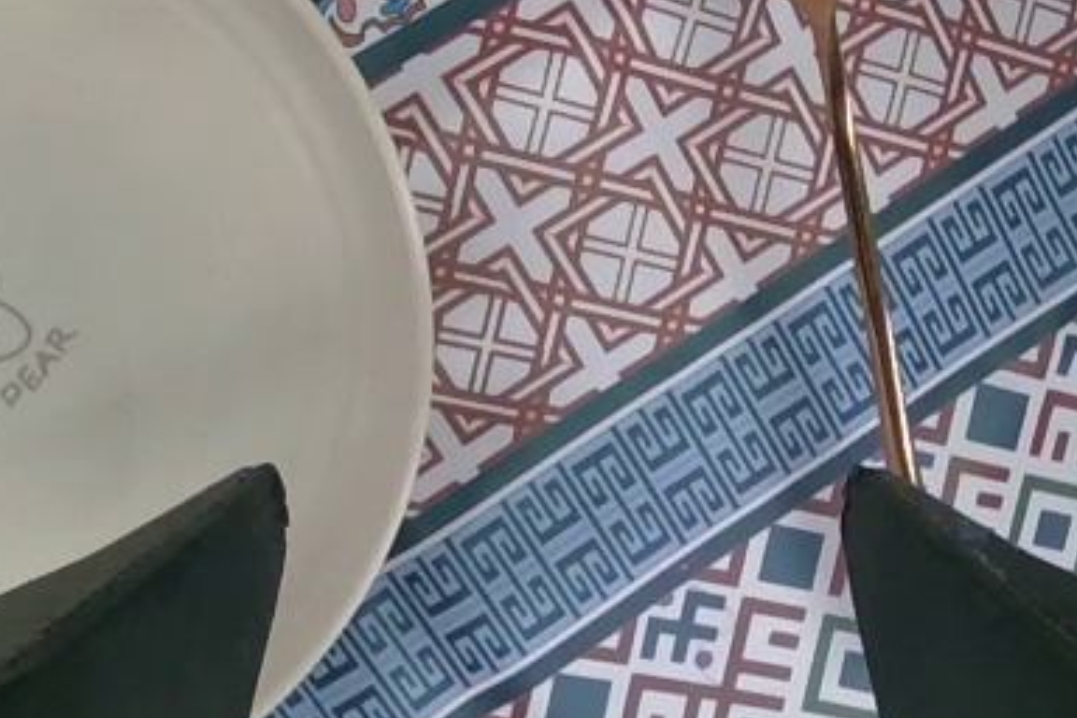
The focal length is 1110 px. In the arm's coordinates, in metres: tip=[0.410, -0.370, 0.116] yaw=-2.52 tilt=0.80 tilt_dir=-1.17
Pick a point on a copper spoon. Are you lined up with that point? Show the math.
Copper spoon: at (862, 206)
Going straight down, the gripper lands at: (470, 394)
Offset right in the image ≈ 0.084 m
Offset up in the image ≈ 0.041 m
Image right, in the arm's axes = (cos(yaw), sin(yaw)) = (cos(-2.52), sin(-2.52)) = (-0.813, -0.582)
Image up, in the arm's axes = (-sin(yaw), cos(yaw)) = (0.582, -0.813)
Move = offset right × image right + offset up × image up = 0.084 × (-0.813, -0.582) + 0.041 × (0.582, -0.813) = (-0.044, -0.082) m
Target = tip + move = (0.410, -0.370) + (-0.044, -0.082) = (0.366, -0.452) m
Length of the move = √((-0.044)² + (-0.082)²) = 0.093 m
Lined up (within 0.02 m)? 0.093 ≥ 0.02, so no
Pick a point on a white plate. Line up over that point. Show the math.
White plate: at (7, 180)
Going straight down, the gripper lands at: (470, 394)
Offset right in the image ≈ -0.091 m
Offset up in the image ≈ 0.046 m
Image right, in the arm's axes = (cos(yaw), sin(yaw)) = (cos(-2.52), sin(-2.52)) = (-0.813, -0.582)
Image up, in the arm's axes = (-sin(yaw), cos(yaw)) = (0.582, -0.813)
Move = offset right × image right + offset up × image up = -0.091 × (-0.813, -0.582) + 0.046 × (0.582, -0.813) = (0.101, 0.016) m
Target = tip + move = (0.410, -0.370) + (0.101, 0.016) = (0.511, -0.354) m
Length of the move = √(0.101² + 0.016²) = 0.102 m
Lined up before the move (within 0.02 m)? 0.102 ≥ 0.02, so no
